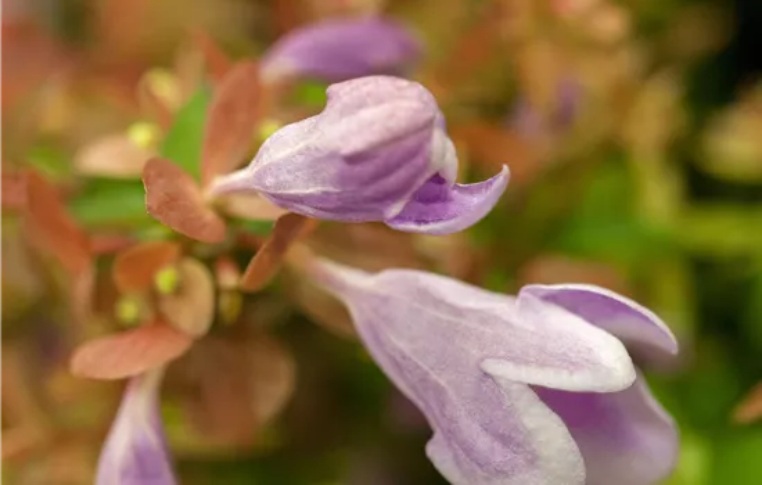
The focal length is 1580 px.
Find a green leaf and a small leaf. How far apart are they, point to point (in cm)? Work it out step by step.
Green leaf: at (189, 133), depth ≈ 15.0 cm
Small leaf: at (232, 121), depth ≈ 14.3 cm
Offset across the image ≈ 0.5 cm
Depth offset = 15.0 - 14.3 = 0.7 cm
Total distance = sqrt(offset across the image^2 + depth offset^2) = sqrt(0.5^2 + 0.7^2) = 0.9 cm
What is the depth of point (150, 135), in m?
0.156
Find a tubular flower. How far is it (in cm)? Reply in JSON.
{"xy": [369, 162], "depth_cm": 12.2}
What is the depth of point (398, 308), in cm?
13.7
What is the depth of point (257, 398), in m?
0.153
